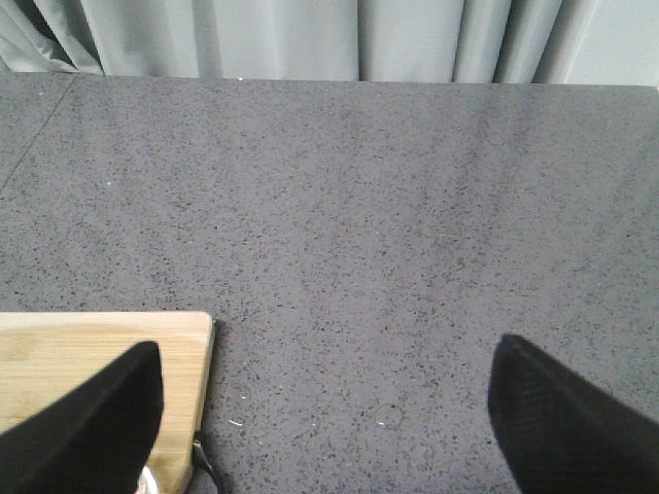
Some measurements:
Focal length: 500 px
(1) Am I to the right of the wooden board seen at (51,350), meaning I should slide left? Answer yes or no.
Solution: yes
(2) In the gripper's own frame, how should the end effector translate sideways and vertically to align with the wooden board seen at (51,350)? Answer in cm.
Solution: Left 17.6 centimeters; down 11.0 centimeters.
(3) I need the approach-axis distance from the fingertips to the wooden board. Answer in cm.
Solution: Approximately 18.1 centimeters.
